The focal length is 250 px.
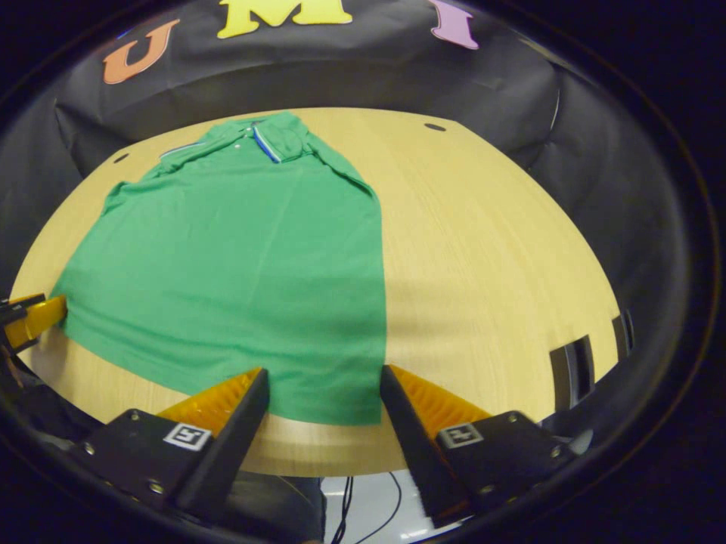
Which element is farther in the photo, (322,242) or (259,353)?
(322,242)

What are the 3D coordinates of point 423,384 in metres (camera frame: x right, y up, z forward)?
(0.036, -0.070, 0.118)

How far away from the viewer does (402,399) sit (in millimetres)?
106

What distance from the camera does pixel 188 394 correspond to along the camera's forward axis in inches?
4.48

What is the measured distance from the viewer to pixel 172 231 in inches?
7.59

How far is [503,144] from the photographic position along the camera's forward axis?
0.634 meters

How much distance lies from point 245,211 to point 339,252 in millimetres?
113

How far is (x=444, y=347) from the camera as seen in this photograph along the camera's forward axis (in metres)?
0.165

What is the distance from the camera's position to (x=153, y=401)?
10.1 centimetres

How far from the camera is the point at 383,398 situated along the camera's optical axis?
0.132 m

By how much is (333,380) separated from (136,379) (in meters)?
0.158

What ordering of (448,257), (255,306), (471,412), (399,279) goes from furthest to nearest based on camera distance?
1. (448,257)
2. (399,279)
3. (255,306)
4. (471,412)

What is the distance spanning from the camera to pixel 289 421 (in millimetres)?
120

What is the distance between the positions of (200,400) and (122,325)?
0.133 metres

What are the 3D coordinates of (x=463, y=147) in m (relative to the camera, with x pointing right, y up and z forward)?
(0.224, 0.293, 0.419)

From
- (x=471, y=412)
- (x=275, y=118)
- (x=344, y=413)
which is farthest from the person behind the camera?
(x=275, y=118)

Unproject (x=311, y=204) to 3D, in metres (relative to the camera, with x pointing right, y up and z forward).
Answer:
(-0.051, 0.079, 0.236)

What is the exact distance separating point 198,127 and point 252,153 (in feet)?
1.284

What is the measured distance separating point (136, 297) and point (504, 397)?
1.074ft

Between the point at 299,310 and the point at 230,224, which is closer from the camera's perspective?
the point at 299,310

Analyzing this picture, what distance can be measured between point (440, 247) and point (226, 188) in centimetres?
24.9

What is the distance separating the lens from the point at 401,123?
1.530ft

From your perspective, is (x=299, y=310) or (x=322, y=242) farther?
(x=322, y=242)
